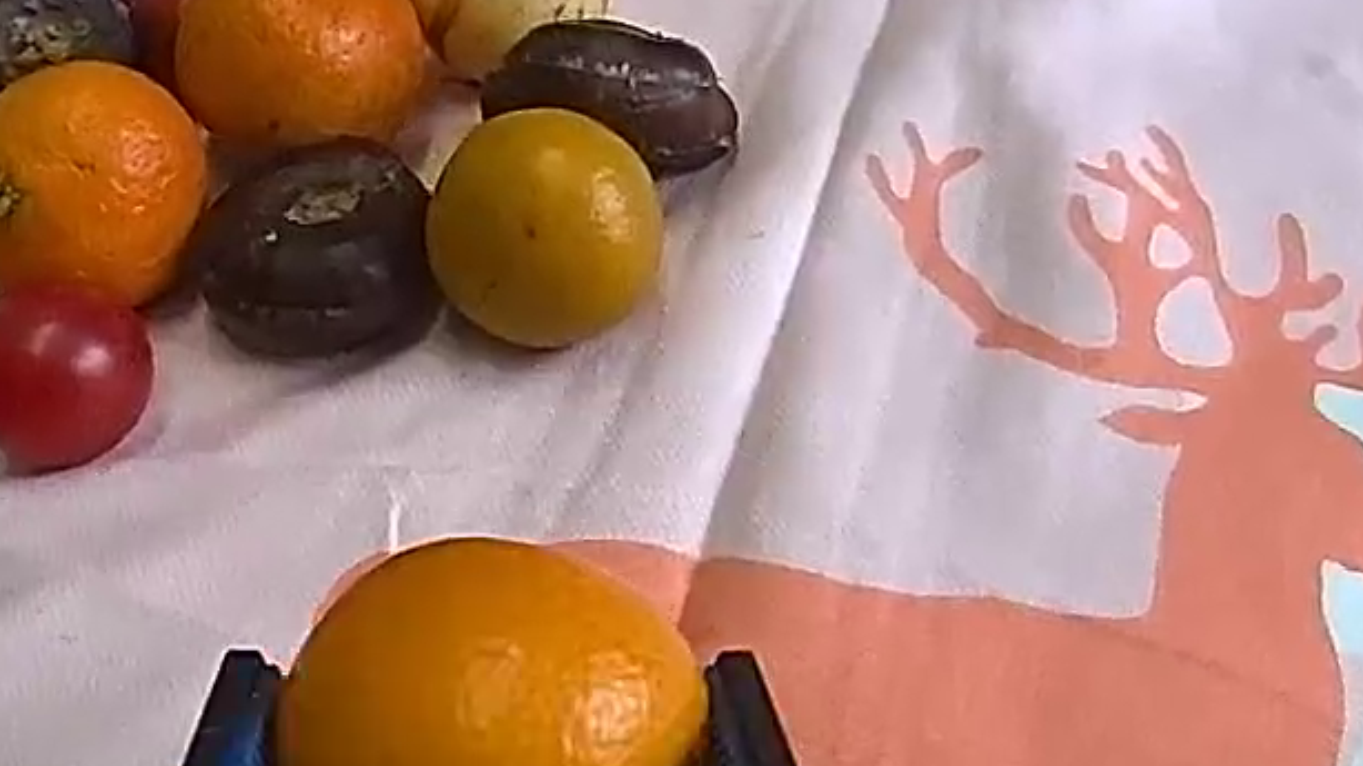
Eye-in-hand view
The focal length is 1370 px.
The camera sees the dark chestnut-like fruit at pixel (307, 260) at a depth of 0.218m.
The dark chestnut-like fruit at pixel (307, 260) is approximately 0.039m in width.
The estimated depth of the yellow fruit at pixel (491, 720) from the camera is 0.105m.
Looking through the camera, the small red tomato at pixel (61, 369) is about 0.203m away.
